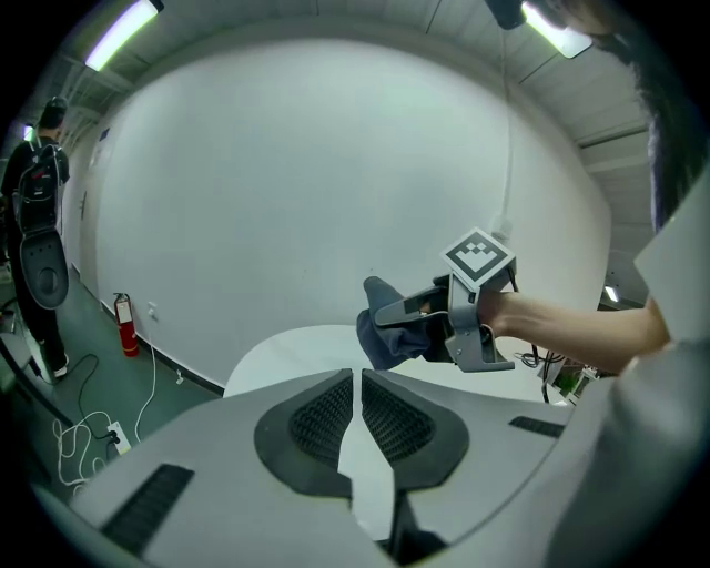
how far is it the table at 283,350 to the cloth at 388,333 Around 11.6 inches.
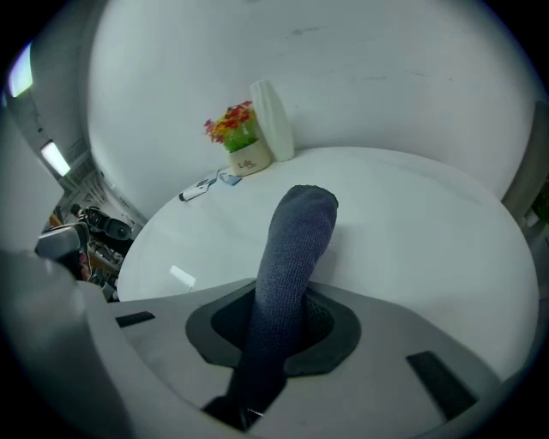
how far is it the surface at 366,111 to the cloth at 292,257 Around 15.6 inches.
